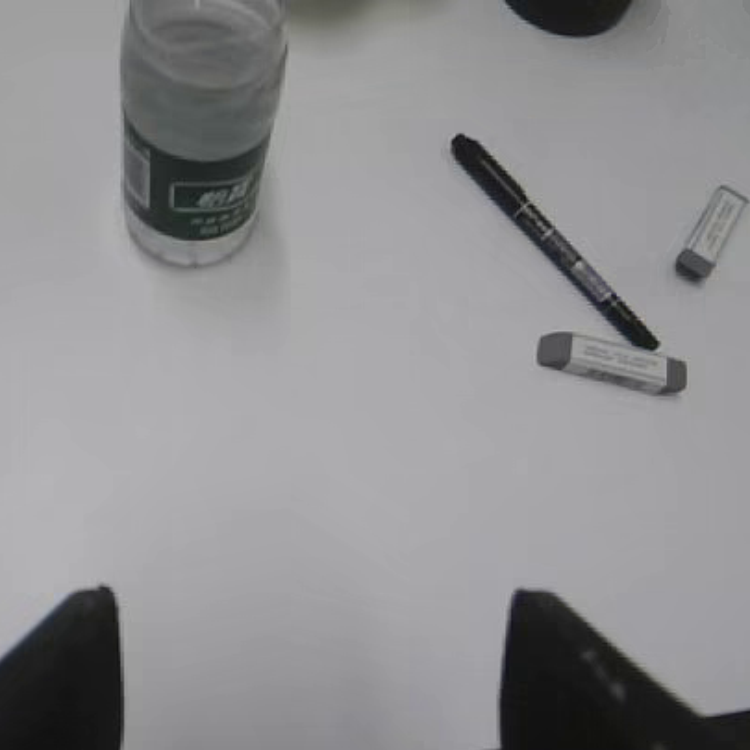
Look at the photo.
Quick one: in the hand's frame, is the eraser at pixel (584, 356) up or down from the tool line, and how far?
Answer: 4.7 cm down.
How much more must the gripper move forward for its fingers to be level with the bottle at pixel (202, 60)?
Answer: 22.1 cm.
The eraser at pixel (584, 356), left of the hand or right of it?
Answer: Right.
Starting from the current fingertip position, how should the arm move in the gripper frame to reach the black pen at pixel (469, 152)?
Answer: 8.2 cm right; 3.4 cm up; 36.1 cm forward.
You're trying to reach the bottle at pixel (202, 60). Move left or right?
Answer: Left.
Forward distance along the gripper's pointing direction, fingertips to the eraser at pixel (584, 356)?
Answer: 29.0 cm.
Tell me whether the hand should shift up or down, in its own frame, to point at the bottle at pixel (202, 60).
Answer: Up.
